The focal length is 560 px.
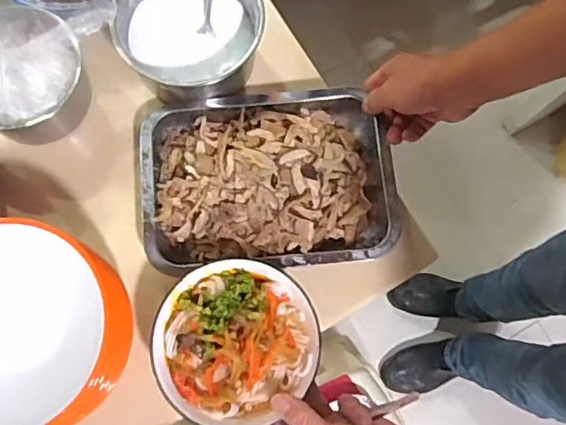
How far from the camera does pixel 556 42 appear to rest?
0.425 metres

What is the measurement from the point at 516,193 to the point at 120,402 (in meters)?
1.140

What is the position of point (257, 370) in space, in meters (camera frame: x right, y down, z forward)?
(-0.022, 0.135, 0.489)

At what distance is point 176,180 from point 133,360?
0.181 metres

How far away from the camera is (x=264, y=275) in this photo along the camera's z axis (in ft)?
1.732

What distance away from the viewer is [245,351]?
1.587ft

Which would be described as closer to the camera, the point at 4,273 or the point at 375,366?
the point at 4,273

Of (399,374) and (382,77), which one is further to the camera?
(399,374)

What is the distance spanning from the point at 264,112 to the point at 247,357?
25.4 centimetres

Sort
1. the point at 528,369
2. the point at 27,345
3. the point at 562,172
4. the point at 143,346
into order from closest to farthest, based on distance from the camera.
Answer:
the point at 27,345, the point at 143,346, the point at 528,369, the point at 562,172

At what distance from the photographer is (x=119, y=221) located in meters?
0.589

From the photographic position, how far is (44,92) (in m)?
0.543

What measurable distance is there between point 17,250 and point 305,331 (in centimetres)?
27.1

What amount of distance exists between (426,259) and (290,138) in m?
0.193

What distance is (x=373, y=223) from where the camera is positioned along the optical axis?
1.944 feet

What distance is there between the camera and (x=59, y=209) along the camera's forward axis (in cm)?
59.4

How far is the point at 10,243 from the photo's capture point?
511 millimetres

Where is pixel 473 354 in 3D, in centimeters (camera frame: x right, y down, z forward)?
(36.4, 27.2, 109.4)

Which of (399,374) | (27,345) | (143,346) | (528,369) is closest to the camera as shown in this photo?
(27,345)

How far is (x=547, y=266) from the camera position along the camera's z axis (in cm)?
82.5

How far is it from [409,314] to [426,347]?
3.11 inches

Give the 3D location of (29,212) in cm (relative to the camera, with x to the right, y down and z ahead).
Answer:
(-27.1, -0.1, 60.1)

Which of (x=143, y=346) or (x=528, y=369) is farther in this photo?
(x=528, y=369)
